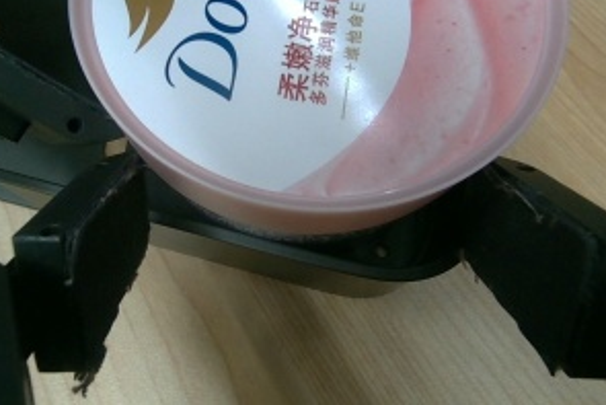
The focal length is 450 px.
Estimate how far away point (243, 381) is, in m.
0.129
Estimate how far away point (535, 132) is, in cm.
15.8
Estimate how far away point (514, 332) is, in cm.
13.3
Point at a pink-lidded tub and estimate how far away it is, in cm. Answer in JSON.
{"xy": [319, 50], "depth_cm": 7.1}
